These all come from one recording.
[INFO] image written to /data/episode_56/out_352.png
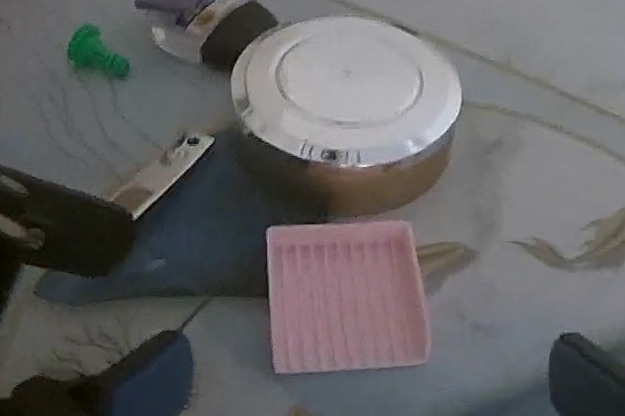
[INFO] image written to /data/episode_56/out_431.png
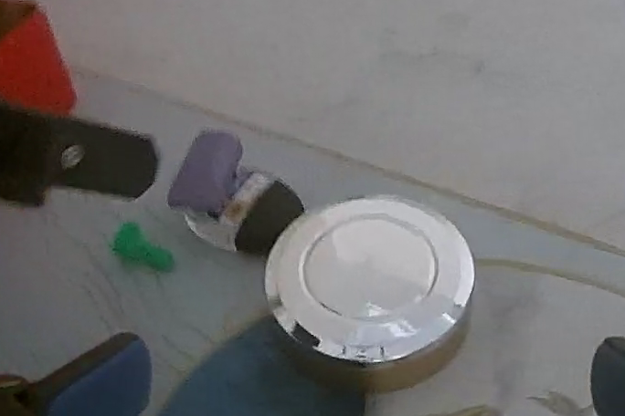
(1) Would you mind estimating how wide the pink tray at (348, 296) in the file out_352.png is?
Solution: That'd be about 0.043 meters.
